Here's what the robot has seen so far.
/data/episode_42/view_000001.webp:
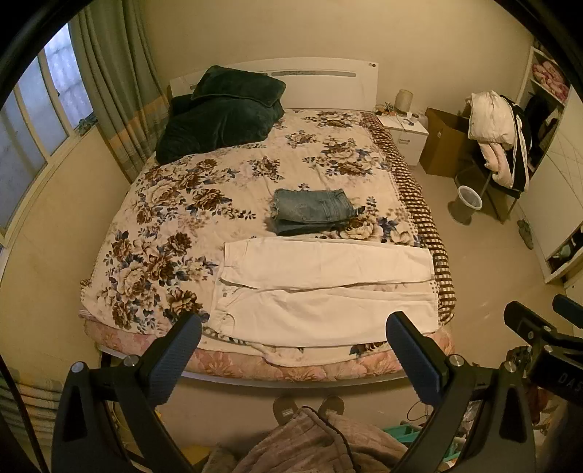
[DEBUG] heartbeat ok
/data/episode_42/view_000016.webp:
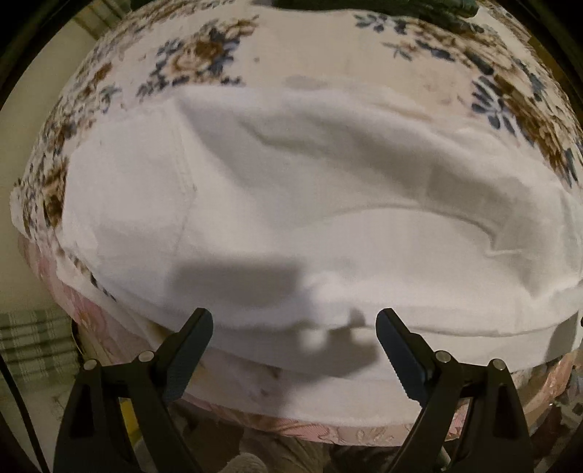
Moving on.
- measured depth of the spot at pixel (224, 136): 0.16 m
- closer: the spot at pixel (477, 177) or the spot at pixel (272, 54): The spot at pixel (477, 177)
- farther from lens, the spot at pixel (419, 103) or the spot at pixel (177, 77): The spot at pixel (177, 77)
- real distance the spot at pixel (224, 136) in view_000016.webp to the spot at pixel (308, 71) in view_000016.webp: 0.09 m
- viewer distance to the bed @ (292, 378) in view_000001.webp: 0.44 m
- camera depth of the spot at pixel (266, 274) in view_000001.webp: 0.55 m
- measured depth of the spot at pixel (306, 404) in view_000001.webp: 0.62 m
